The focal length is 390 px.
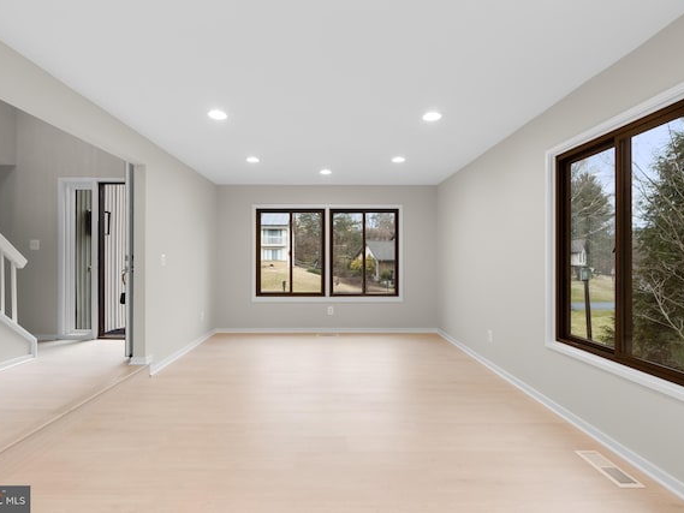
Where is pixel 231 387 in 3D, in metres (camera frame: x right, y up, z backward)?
(-1.07, -1.26, -3.72)

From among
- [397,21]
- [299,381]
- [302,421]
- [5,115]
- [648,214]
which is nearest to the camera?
[397,21]

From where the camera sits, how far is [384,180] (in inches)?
241

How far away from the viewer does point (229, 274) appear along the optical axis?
639 centimetres

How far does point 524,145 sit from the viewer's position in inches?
146

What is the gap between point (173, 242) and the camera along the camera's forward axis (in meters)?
4.68

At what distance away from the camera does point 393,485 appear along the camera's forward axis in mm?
2135

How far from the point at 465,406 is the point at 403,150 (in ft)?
9.07

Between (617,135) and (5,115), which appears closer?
(617,135)

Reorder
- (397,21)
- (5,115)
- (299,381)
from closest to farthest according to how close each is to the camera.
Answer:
(397,21) → (299,381) → (5,115)

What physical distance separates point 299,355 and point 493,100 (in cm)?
356

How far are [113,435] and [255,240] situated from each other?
4055 mm

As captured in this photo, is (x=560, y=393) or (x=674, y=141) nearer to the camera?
(x=674, y=141)

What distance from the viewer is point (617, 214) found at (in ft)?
8.76

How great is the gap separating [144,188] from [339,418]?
118 inches

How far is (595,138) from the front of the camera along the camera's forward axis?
283cm

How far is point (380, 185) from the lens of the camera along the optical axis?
21.3 ft

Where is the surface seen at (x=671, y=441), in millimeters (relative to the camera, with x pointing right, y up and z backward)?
(1776, -1000, -2152)

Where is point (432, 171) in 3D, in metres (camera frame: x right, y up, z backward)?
(1.26, 1.20, -5.52)

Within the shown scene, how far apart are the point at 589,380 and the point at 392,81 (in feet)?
8.32

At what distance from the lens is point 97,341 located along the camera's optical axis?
501 cm

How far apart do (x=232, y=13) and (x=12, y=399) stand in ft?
10.6

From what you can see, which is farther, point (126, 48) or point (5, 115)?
point (5, 115)
